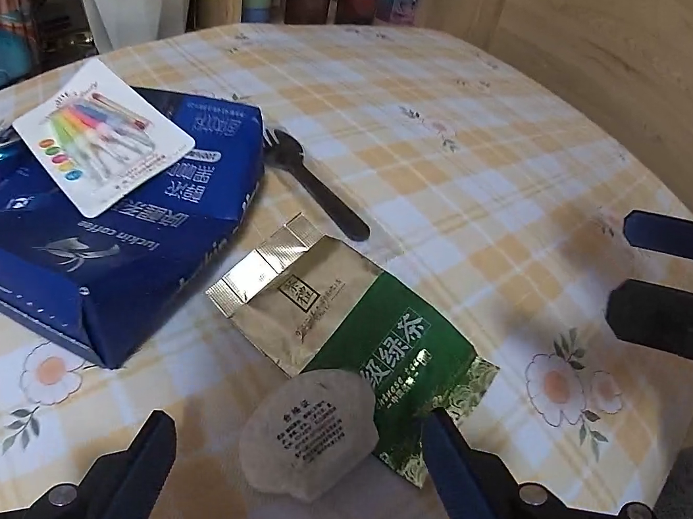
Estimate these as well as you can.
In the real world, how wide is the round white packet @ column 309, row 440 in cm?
3.8
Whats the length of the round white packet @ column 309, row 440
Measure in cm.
5.4
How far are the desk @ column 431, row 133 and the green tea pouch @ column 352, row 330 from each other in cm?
22.2
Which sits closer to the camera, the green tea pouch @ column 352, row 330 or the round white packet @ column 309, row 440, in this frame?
round white packet
